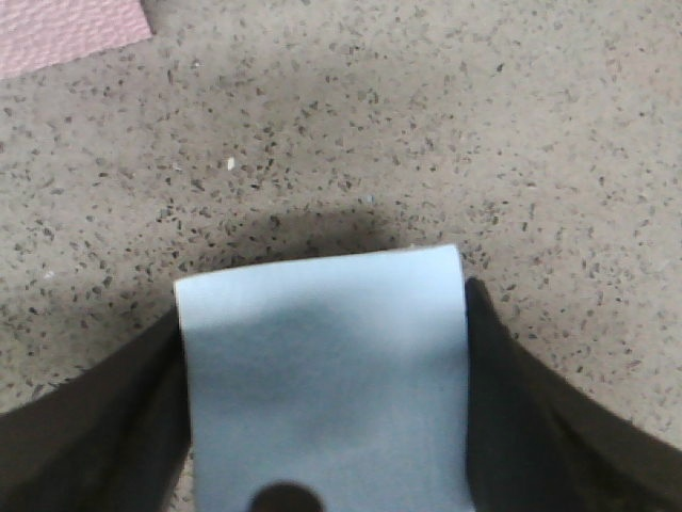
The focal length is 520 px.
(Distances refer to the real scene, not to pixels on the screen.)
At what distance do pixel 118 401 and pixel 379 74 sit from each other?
133mm

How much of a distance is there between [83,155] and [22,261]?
0.117ft

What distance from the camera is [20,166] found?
6.14 inches

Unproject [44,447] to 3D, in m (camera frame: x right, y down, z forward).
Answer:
(-0.037, 0.027, 0.066)

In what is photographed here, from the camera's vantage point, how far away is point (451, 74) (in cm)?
17.9

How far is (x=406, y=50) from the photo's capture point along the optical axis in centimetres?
17.8

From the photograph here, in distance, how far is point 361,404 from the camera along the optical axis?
10.2cm

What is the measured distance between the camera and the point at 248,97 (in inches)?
6.62

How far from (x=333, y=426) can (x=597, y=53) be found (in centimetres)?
16.3

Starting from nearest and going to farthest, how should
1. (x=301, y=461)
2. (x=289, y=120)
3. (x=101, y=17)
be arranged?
(x=301, y=461), (x=101, y=17), (x=289, y=120)

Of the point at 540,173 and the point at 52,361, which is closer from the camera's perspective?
the point at 52,361

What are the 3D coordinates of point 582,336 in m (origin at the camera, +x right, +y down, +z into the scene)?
(0.082, 0.035, 0.179)

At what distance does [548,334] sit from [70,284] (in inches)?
6.00

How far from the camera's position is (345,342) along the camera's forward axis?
0.335ft

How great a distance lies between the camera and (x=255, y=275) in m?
0.101

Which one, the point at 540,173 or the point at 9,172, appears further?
the point at 540,173

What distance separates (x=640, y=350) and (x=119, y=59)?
19.7cm

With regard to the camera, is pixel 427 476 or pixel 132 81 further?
pixel 132 81

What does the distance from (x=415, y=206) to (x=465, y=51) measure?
2.24 inches

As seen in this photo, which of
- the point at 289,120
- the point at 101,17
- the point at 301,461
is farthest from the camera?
the point at 289,120

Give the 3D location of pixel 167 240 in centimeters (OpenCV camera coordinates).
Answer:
(-5.3, 0.3, 16.1)

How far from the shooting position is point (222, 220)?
0.164m

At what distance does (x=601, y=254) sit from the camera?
18.3 centimetres
